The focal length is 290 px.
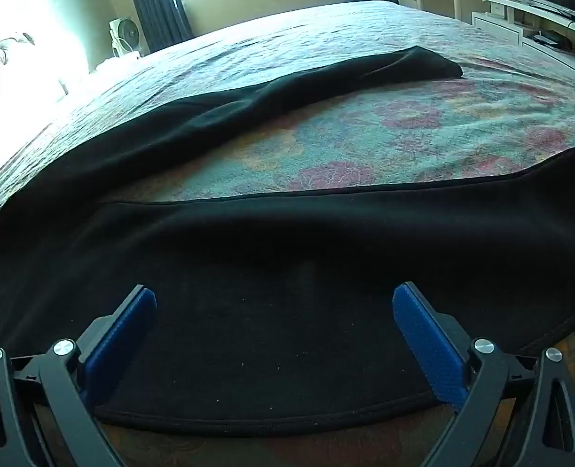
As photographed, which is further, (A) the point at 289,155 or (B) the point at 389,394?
(A) the point at 289,155

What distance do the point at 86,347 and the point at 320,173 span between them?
0.21 meters

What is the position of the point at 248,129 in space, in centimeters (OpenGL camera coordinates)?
(-4.5, 11.7, -31.2)

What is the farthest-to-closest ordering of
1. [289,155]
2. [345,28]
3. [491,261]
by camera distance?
[345,28] → [289,155] → [491,261]

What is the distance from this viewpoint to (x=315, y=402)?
0.397 ft

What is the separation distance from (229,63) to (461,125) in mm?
559

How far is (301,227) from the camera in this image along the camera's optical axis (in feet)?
0.63

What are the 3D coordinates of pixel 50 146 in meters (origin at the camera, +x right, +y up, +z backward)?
(-0.650, 0.221, -0.571)

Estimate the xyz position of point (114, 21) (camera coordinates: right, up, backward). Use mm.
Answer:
(-1691, 2027, -1884)

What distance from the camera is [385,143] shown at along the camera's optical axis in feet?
0.82

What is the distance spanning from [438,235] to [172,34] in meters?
3.42

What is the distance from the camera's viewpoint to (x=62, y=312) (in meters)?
0.18

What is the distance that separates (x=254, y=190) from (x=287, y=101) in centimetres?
15.5

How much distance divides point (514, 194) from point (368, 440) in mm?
198

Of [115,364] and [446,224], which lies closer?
[115,364]

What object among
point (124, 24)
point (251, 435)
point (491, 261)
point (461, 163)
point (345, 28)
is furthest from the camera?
point (124, 24)

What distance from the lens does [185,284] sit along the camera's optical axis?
0.604 feet

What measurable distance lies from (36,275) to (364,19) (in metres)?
1.06

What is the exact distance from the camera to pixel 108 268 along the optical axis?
8.13 inches

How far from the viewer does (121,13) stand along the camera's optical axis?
84.80 inches

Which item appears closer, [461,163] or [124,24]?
[461,163]

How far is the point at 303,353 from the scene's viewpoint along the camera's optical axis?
0.14 m

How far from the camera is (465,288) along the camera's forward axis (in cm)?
14.2
